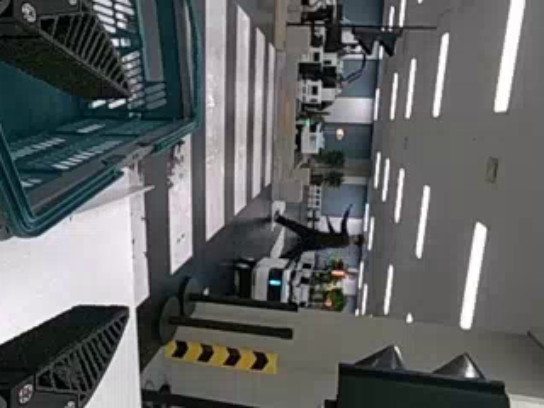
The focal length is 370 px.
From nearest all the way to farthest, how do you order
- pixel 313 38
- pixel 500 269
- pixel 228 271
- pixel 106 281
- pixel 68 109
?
pixel 68 109, pixel 106 281, pixel 500 269, pixel 228 271, pixel 313 38

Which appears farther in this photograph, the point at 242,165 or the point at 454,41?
the point at 454,41

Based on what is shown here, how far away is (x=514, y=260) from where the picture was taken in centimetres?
318.9

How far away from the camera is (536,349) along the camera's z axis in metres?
2.682

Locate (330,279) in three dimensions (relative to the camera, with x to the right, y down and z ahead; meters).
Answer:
(1.662, 2.157, 10.531)

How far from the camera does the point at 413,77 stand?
7644mm

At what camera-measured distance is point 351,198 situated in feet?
38.739

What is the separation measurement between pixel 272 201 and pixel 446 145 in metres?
3.049

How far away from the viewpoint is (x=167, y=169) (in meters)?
2.426

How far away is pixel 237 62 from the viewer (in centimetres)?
383.7

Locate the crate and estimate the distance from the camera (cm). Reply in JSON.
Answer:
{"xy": [34, 225], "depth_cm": 20.6}

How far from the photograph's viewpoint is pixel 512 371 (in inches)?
95.00

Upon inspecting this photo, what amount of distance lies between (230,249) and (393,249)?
539.8 centimetres

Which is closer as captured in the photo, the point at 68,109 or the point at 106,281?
the point at 68,109

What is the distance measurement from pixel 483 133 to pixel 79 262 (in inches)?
175.38

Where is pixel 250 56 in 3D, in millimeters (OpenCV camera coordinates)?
(-258, -1773, 4421)

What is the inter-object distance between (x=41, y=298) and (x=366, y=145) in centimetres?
1189.6

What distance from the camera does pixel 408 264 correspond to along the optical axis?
22.924 ft
